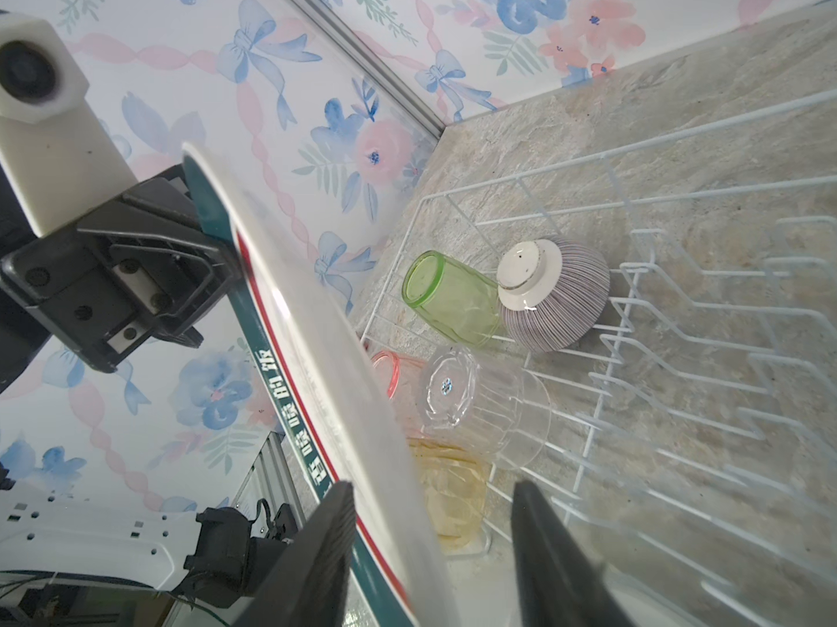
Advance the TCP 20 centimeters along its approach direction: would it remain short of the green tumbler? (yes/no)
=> yes
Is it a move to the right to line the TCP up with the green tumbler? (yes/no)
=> yes
